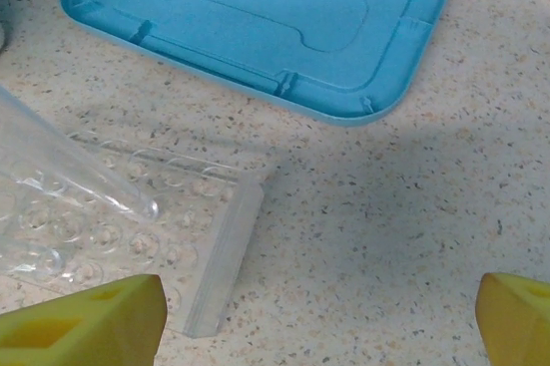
(1) move needed by the fingertips to reach the blue lid at pixel 304,6, gripper frame
Reply in plain English.
Solution: The blue lid at pixel 304,6 is 0.8cm left, 4.3cm up and 20.9cm forward.
